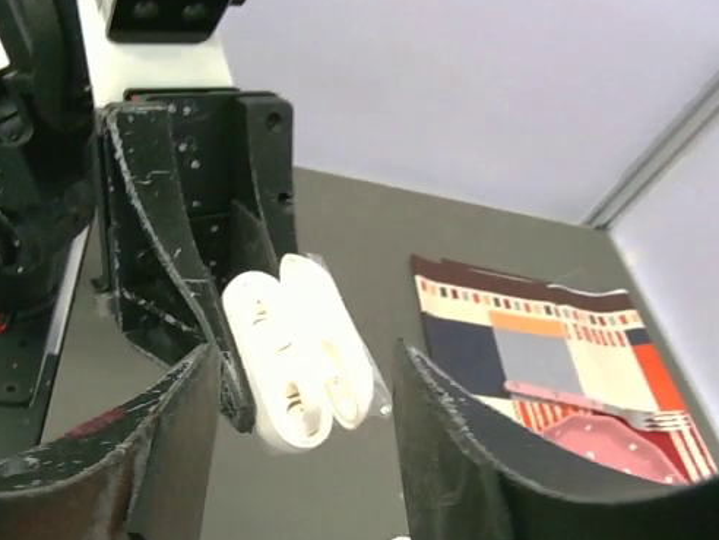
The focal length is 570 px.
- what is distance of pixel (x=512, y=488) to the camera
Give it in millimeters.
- Approximately 65 millimeters.
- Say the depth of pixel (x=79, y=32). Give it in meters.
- 0.246 meters, roughly.
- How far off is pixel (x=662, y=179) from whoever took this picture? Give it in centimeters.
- I'd say 84.2 centimeters.
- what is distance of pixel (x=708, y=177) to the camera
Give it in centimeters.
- I'd say 77.8 centimeters.
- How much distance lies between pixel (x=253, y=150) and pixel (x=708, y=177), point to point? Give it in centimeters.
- Looks like 74.7 centimeters.
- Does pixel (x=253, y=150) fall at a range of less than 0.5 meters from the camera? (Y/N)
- Y
